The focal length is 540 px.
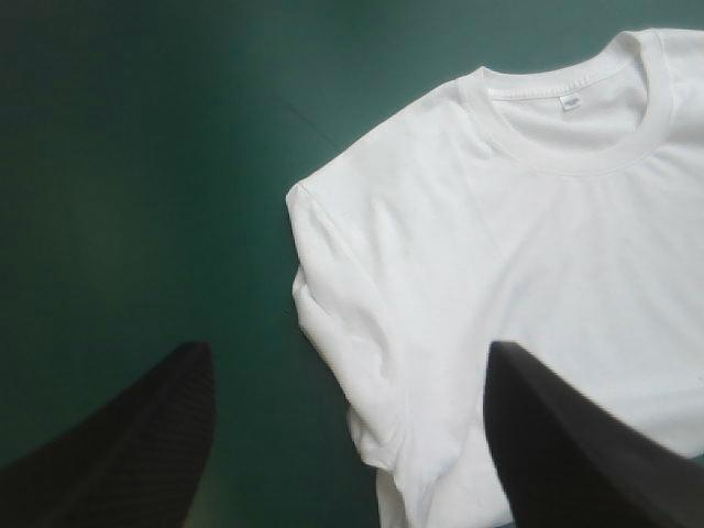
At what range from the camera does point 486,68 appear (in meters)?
0.493

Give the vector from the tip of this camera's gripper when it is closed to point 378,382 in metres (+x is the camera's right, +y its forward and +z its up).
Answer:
(0.020, 0.250, -0.067)

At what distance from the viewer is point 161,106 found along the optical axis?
500 mm

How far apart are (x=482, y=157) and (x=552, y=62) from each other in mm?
119

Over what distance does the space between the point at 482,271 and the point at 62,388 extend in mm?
331

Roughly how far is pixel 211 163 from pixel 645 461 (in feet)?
1.453

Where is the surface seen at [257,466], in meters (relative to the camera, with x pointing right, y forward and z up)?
(-0.063, 0.386, -0.162)

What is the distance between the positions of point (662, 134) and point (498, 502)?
1.051 ft

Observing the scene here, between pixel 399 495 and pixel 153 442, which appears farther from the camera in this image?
pixel 399 495

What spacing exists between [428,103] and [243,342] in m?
0.259

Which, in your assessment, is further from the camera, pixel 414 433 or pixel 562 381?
pixel 414 433

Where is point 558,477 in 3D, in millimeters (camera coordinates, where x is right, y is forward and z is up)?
(32, 84, -37)

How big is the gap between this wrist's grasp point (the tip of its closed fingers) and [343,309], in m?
0.282

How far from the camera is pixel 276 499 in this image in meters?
0.378

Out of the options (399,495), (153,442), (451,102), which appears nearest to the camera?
(153,442)

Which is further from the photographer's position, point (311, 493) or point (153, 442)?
point (311, 493)

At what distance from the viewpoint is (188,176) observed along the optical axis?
0.472 meters

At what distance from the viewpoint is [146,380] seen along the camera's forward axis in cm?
9.7

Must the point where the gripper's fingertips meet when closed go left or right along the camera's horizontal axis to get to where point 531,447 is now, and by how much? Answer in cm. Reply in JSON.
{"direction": "right", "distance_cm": 3.0}

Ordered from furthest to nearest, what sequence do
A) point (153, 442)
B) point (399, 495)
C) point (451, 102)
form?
1. point (451, 102)
2. point (399, 495)
3. point (153, 442)

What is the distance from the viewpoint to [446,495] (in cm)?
37.0

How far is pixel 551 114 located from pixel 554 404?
1.407 feet

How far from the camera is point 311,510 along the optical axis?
1.227ft

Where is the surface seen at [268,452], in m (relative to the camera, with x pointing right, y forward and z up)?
(-0.056, 0.389, -0.154)

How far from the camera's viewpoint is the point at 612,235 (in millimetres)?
430

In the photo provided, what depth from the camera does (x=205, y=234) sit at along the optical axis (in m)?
0.452

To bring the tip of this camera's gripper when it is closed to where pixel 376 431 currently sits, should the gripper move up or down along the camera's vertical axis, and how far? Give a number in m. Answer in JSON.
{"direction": "down", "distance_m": 0.096}
